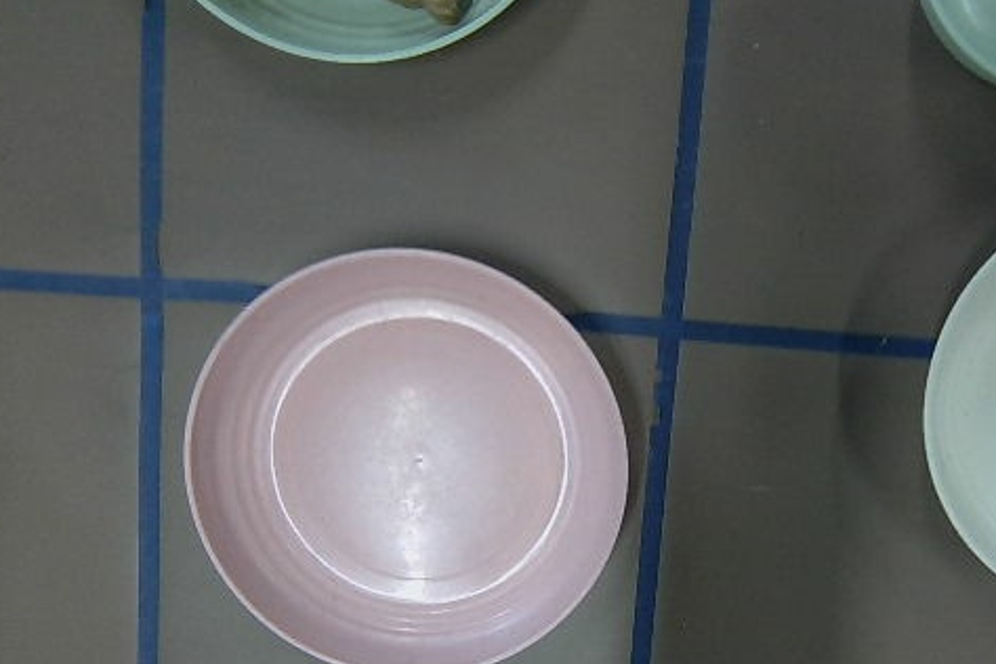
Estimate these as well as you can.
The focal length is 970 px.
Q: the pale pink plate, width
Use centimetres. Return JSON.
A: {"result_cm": 20.4}
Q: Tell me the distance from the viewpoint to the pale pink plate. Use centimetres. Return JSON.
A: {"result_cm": 47.1}
